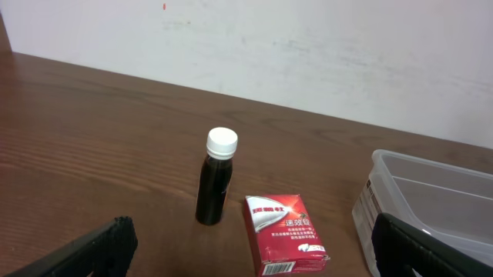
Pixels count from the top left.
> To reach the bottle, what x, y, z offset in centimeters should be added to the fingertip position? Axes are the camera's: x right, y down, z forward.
(-3.0, 0.0, 15.5)
